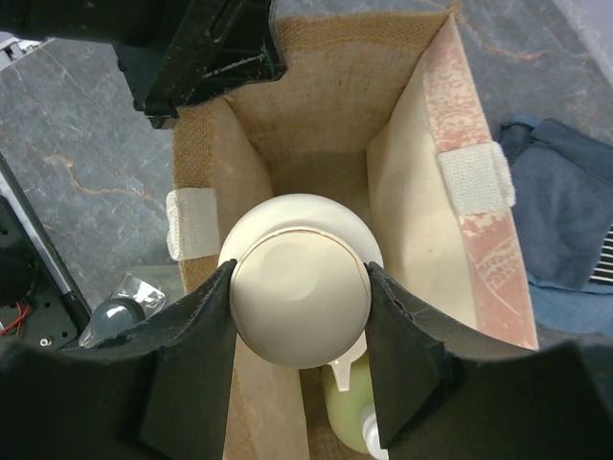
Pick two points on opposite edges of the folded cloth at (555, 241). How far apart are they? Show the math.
Actual span ≈ 23.3 cm
Opposite edges: (555, 121), (555, 329)
Span in pixels = 329 − 121 = 208 px
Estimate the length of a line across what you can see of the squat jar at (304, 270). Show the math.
Actual span ≈ 6.2 cm
Opposite edges: (270, 362), (330, 200)
Span in pixels = √((330 − 270)² + (362 − 200)²) = 173 px
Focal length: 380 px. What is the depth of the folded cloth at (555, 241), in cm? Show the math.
Distance from the camera = focal length × actual span / span in pixels = 380 × 23.3 / 208 = 42.6 cm
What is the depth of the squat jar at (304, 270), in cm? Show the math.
Distance from the camera = focal length × actual span / span in pixels = 380 × 6.2 / 173 = 13.6 cm
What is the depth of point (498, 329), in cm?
21.9
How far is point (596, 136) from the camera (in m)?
0.470
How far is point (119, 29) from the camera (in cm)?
12.5
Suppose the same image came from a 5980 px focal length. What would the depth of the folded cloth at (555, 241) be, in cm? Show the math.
Distance from the camera = focal length × actual span / span in pixels = 5980 × 23.3 / 208 = 669.9 cm
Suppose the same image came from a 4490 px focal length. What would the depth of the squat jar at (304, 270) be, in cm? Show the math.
Distance from the camera = focal length × actual span / span in pixels = 4490 × 6.2 / 173 = 160.9 cm
